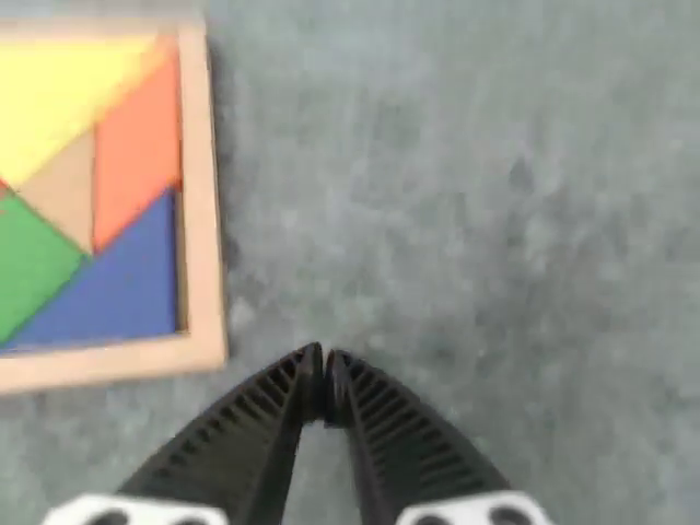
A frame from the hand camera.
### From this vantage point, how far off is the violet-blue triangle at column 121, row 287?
Approx. 0.147 metres

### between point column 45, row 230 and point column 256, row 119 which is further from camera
Point column 256, row 119

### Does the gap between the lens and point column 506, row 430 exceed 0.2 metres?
No

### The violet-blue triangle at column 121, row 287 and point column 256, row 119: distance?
Approx. 0.072 metres

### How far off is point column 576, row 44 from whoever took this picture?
Approx. 0.197 metres

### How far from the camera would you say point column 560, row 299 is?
Approx. 0.167 metres

